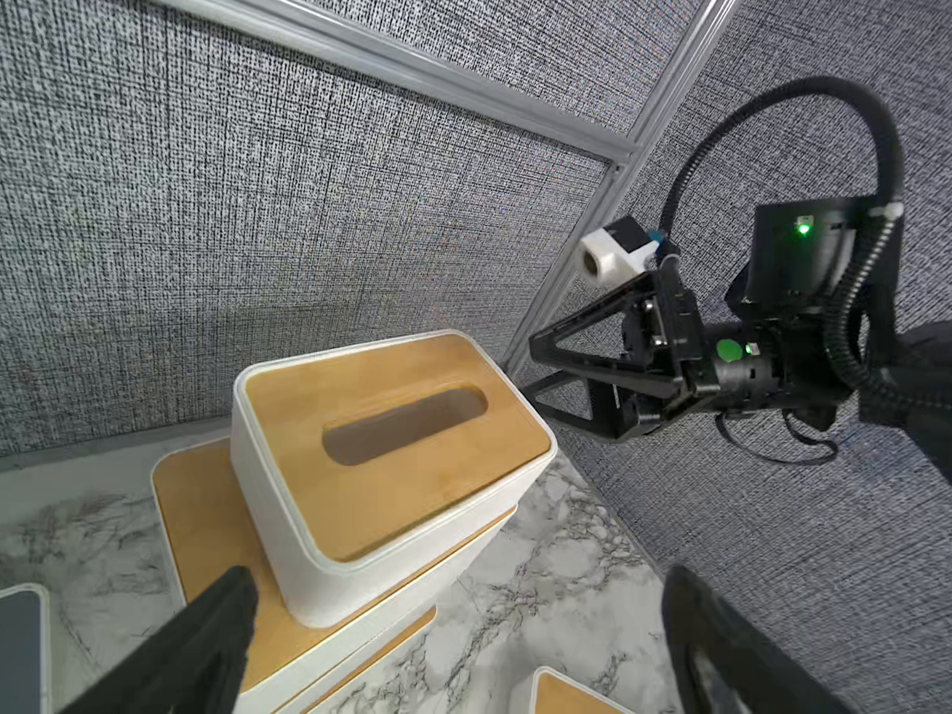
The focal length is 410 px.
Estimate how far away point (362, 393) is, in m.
0.24
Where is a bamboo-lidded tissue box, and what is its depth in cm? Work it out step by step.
Location: (389, 441)
Edges: (254, 520), (494, 364)
Apparent size = √((494 − 254)² + (520 − 364)²) = 286 px
True size ≈ 17.2 cm
Distance from the camera = focal length × true size / apparent size = 410 × 17.2 / 286 = 24.7 cm
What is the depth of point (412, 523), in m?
0.20
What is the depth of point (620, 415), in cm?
30.0
